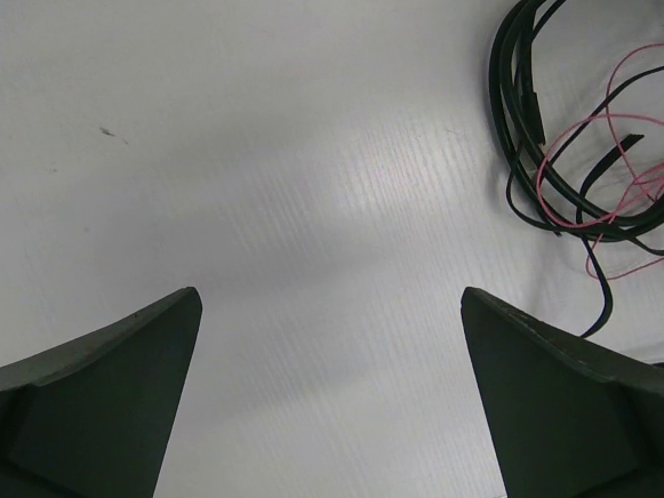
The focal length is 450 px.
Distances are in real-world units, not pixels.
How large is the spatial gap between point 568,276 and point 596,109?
0.295ft

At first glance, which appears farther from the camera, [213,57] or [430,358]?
[430,358]

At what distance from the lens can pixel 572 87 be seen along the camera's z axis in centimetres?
23.3

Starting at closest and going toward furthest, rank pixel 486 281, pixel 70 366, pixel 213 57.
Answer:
pixel 70 366
pixel 213 57
pixel 486 281

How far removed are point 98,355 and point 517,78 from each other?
0.736ft

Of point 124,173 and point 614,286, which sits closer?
point 124,173

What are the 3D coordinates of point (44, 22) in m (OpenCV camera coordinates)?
(-0.141, -0.111, 0.216)

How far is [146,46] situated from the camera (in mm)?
220

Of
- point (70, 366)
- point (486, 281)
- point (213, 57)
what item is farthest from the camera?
point (486, 281)

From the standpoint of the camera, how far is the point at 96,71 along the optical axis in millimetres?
221

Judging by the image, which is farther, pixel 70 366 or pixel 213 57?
pixel 213 57

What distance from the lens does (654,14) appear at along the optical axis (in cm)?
23.0

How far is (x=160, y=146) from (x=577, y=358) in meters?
0.21

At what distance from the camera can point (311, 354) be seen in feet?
0.81

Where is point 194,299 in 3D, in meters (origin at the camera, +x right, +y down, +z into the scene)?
(-0.045, 0.017, 0.148)

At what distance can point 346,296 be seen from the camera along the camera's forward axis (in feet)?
0.79

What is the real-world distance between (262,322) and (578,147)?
0.636ft

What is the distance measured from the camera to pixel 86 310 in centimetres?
23.6

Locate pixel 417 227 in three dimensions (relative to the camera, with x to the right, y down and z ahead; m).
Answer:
(0.046, -0.011, 0.239)

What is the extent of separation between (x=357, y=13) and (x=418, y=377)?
0.20 meters

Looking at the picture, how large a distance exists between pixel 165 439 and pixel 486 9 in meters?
0.24

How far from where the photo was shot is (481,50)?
0.748 feet

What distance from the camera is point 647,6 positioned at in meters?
0.23
